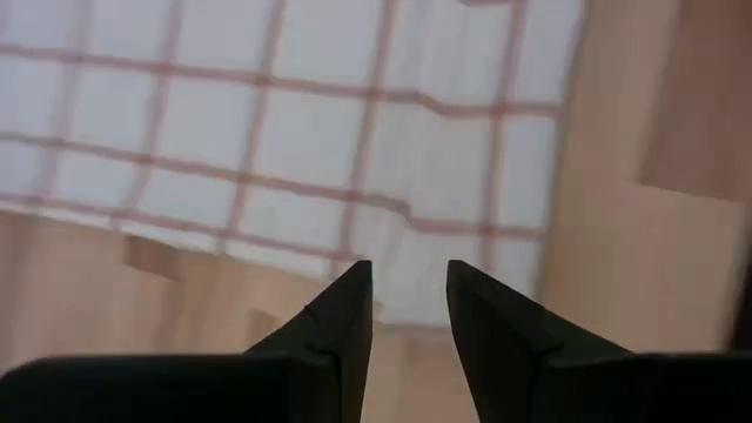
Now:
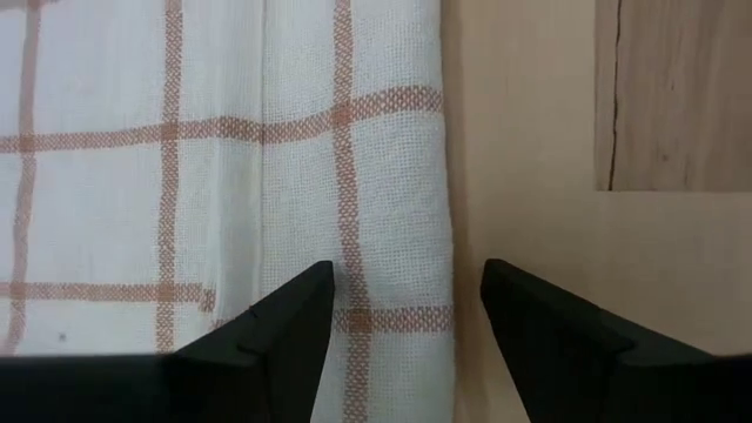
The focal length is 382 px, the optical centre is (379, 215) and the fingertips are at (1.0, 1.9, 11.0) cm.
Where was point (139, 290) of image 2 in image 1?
[333, 192]
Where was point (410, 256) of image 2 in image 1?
[527, 199]
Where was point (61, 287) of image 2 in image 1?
[277, 181]
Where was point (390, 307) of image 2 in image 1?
[507, 225]
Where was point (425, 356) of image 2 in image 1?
[525, 252]
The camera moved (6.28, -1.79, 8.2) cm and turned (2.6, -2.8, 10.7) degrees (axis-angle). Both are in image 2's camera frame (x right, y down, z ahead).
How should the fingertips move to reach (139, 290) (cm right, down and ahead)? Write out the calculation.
In image 1: (333, 192)
Lens distortion: small
With the camera's turn undone = (333, 192) rotated by (-2.6, 2.8, -10.7) degrees = (350, 216)
Disparity in x = 350 - 139 = 211 px
Pixels from centre = 350 - 379 = -29 px
Depth = (focal length * move right - pixels from centre * move ahead) / disparity = (382 * 6.28 - (-29) * 8.2) / 211 = (2398.96 - (-237.8)) / 211 = 2636.76 / 211 = 12.5 cm
Right of the camera ≈ -8.0 cm
Down from the camera ≈ 2.5 cm
Offset = (right, down, depth) - fingertips = (-8.0, 2.5, 12.5) - (1.0, 1.9, 11.0) = (-9.0, 0.6, 1.5) cm
Is that point where the fingertips would close? no
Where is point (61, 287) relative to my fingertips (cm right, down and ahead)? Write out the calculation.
In image 1: (277, 181)
Lens distortion: small
With the camera's turn undone = (277, 181) rotated by (-2.6, 2.8, -10.7) degrees = (294, 216)
Disparity in x = 294 - 61 = 233 px
Pixels from centre = 294 - 379 = -85 px
Depth = (focal length * move right - pixels from centre * move ahead) / disparity = (382 * 6.28 - (-85) * 8.2) / 233 = (2398.96 - (-697)) / 233 = 3095.96 / 233 = 13.3 cm
Right of the camera = (x - centre x) * depth / focal length = (61 - 379) * 13.3 / 382 = -11.1 cm
Down from the camera = (y - centre y) * depth / focal length = (287 - 215) * 13.3 / 382 = 2.5 cm
Offset = (right, down, depth) - fingertips = (-11.1, 2.5, 13.3) - (1.0, 1.9, 11.0) = (-12.1, 0.6, 2.3) cm
Is that point where the fingertips would close? no
